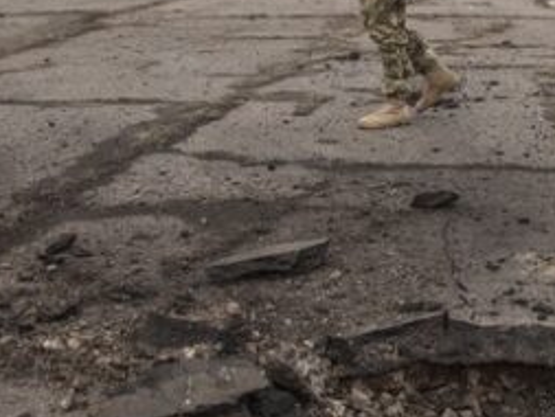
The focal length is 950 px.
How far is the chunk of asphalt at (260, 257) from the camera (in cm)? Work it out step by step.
Edges: (205, 272), (327, 252)
True size ≈ 34.2 cm
Size in the image = √((327 - 205)² + (272 - 252)²) = 124 px
Distance from the camera = focal length × true size / size in the image = 950 × 34.2 / 124 = 262.0 cm
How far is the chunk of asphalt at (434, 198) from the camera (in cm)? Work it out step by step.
Edges: (411, 199), (459, 199)
True size ≈ 16.1 cm
Size in the image = 459 - 411 = 48 px
Distance from the camera = focal length × true size / size in the image = 950 × 16.1 / 48 = 318.6 cm
